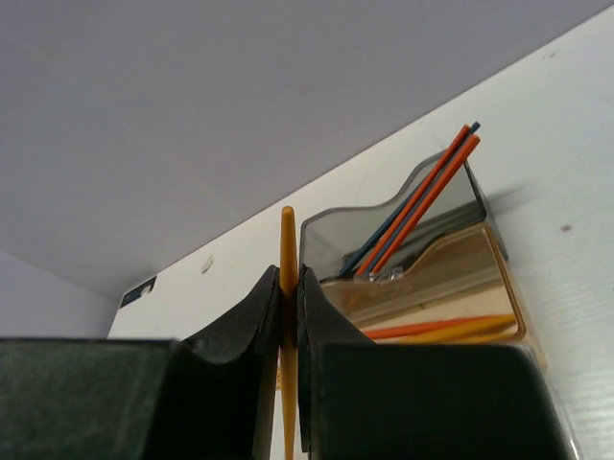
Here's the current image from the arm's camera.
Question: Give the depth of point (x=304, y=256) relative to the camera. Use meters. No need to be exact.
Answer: 0.34 meters

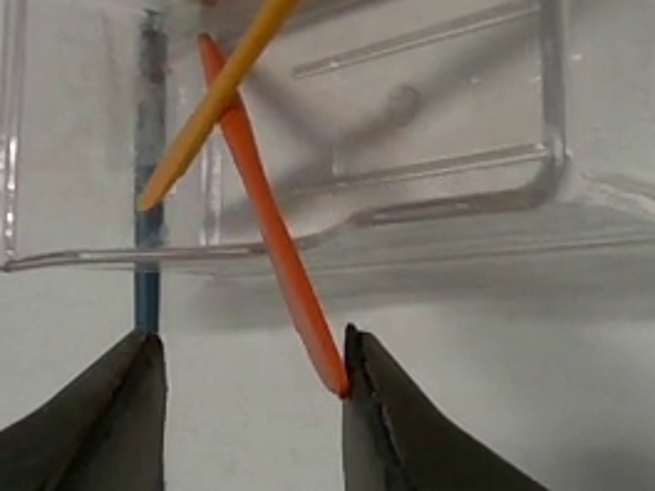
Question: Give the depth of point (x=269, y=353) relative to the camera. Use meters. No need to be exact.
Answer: 0.26 meters

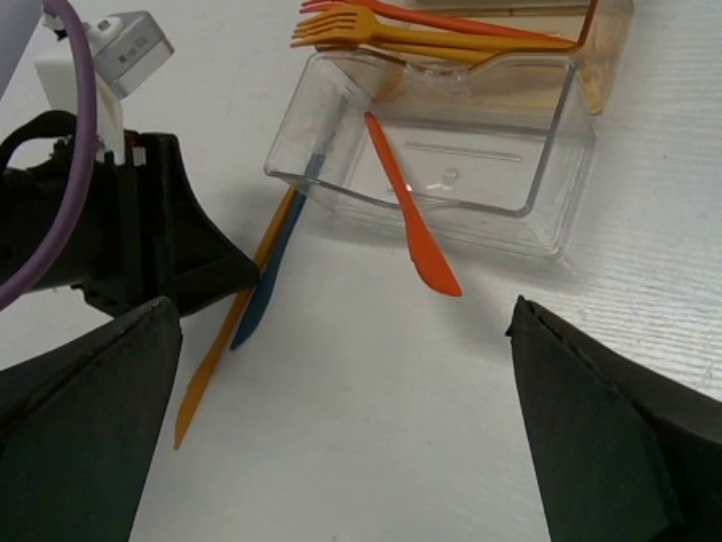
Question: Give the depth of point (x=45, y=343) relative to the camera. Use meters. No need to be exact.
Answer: 0.51 meters

